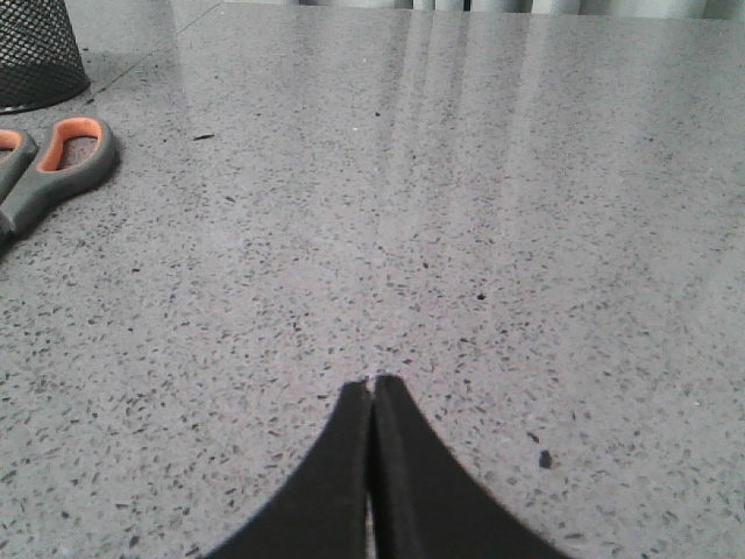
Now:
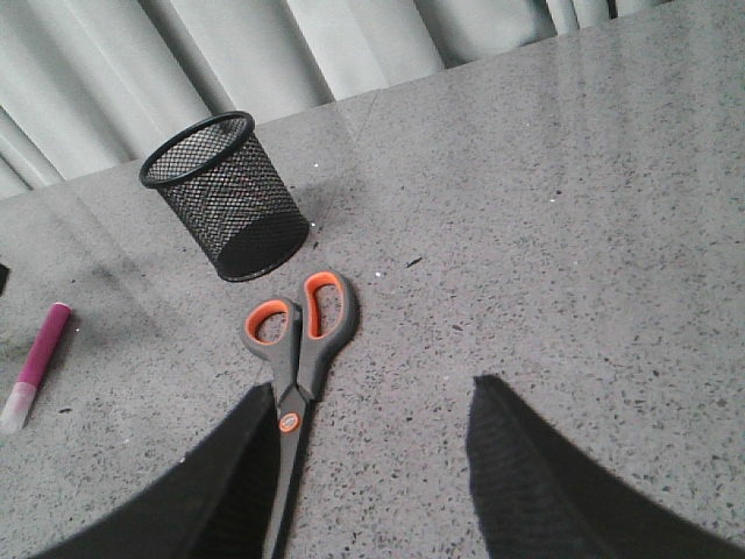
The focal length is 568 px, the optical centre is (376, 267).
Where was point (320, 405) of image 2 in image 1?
[23, 243]
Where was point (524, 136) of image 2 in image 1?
[358, 68]
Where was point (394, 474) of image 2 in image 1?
[91, 320]
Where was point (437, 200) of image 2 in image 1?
[250, 95]
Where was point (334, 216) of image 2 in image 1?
[125, 82]
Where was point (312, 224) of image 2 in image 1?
[95, 83]
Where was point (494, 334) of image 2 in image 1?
[269, 211]
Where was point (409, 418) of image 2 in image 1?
[135, 269]
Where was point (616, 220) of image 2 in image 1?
[424, 145]
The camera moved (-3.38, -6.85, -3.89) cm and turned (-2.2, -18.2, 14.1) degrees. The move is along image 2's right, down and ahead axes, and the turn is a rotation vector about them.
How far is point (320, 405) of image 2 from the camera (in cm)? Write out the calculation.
Same point in image 1: (23, 243)
Lens distortion: small
Without the rotation = (23, 243) rotated by (2.2, 18.2, -14.1) degrees = (238, 281)
Parallax in y = 281 - 405 = -124 px
Pixels from centre = 281 - 267 = 14 px
Depth = (focal length × move down - pixels from centre × move ahead) / parallax = (568 × (-6.85) - 14 × (-3.89)) / (-124) = (-3890.8 - (-54.46)) / (-124) = -3836.34 / (-124) = 30.9 cm
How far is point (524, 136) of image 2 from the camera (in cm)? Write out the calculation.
Same point in image 1: (358, 68)
Lens distortion: small
Without the rotation = (358, 68) rotated by (2.2, 18.2, -14.1) degrees = (488, 25)
Parallax in y = 25 - 136 = -111 px
Pixels from centre = 25 - 267 = -242 px
Depth = (focal length × move down - pixels from centre × move ahead) / parallax = (568 × (-6.85) - (-242) × (-3.89)) / (-111) = (-3890.8 - 941.38) / (-111) = -4832.18 / (-111) = 43.5 cm
